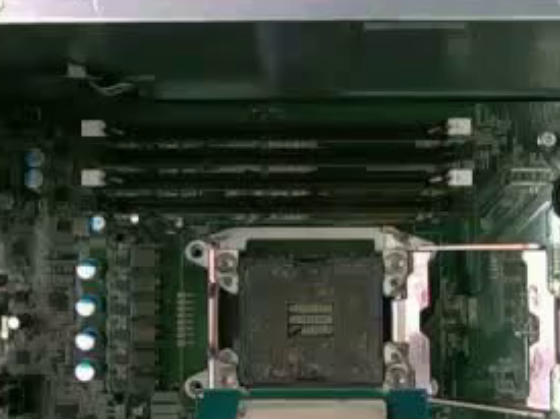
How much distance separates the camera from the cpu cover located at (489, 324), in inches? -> 13.2 inches
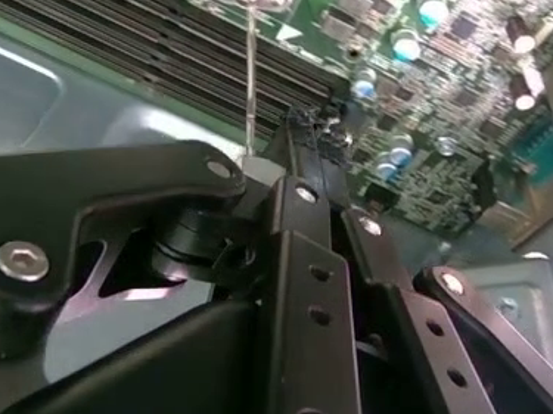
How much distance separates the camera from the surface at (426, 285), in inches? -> 4.6 inches
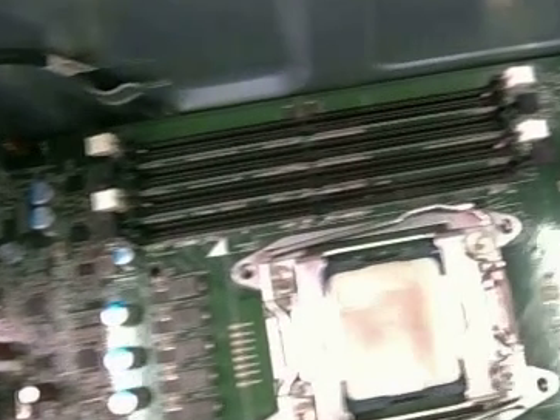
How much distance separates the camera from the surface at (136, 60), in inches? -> 8.0 inches
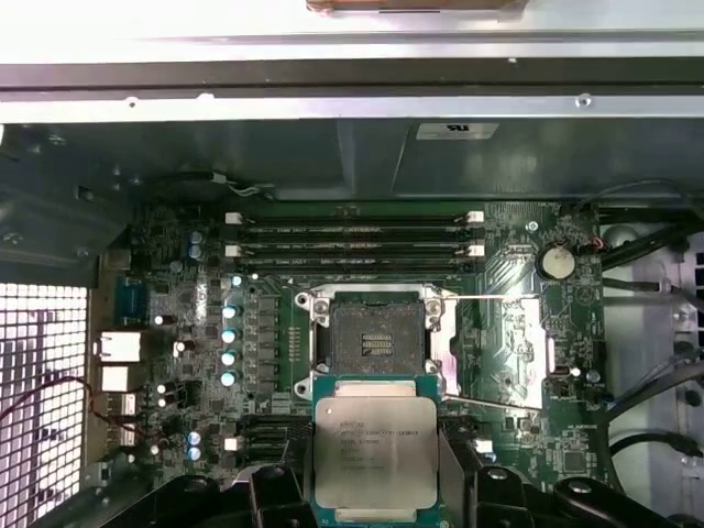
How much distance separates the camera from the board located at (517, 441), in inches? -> 10.6 inches
